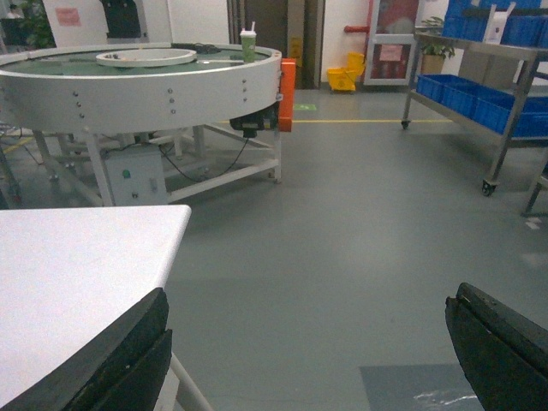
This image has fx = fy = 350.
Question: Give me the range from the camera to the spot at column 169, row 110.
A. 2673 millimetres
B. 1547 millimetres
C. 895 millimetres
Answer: B.

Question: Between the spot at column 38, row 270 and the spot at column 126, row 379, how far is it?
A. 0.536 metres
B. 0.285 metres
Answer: A.

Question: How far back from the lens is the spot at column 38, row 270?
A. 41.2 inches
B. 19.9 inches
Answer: B.

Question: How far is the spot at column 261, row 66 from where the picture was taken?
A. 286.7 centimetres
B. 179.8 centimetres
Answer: B.

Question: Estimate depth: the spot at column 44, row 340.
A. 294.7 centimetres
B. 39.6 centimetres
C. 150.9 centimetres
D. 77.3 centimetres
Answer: B.

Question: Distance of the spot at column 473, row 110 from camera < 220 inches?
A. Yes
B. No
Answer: A.

